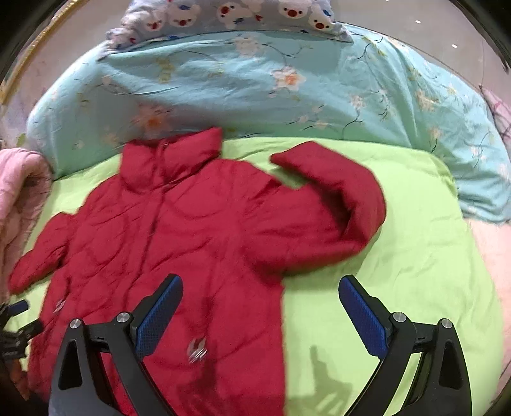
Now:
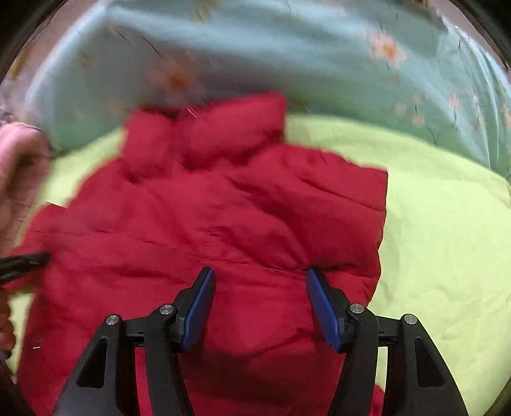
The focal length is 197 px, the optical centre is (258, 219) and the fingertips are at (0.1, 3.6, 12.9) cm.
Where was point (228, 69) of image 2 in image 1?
[183, 113]
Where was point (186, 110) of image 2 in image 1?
[162, 143]
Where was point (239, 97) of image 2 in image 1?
[193, 131]
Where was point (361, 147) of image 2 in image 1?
[272, 152]
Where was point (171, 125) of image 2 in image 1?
[153, 152]
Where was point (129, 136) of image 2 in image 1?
[124, 160]
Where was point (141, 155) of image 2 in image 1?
[134, 172]
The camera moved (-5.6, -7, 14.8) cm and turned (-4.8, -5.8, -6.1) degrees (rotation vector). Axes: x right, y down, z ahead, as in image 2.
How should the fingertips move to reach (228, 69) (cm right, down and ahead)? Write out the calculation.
Match in image 1: (183, 113)
Lens distortion: too large to triangulate
Depth: about 20.5 cm
Right of the camera: about -4.1 cm
Down from the camera: about -20.0 cm
From the fingertips = (right, down, depth) - fingertips = (-4.1, -20.0, 20.5) - (0.1, 3.6, 12.9) = (-4.2, -23.6, 7.6) cm
If I closed now, would that point be between the fingertips? no
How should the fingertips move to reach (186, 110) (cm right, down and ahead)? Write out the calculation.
Match in image 1: (162, 143)
Lens distortion: too large to triangulate
Depth: about 22.1 cm
Right of the camera: about -9.6 cm
Down from the camera: about -14.4 cm
From the fingertips = (right, down, depth) - fingertips = (-9.6, -14.4, 22.1) - (0.1, 3.6, 12.9) = (-9.7, -18.0, 9.2) cm
If I closed now, would that point be between the fingertips? no
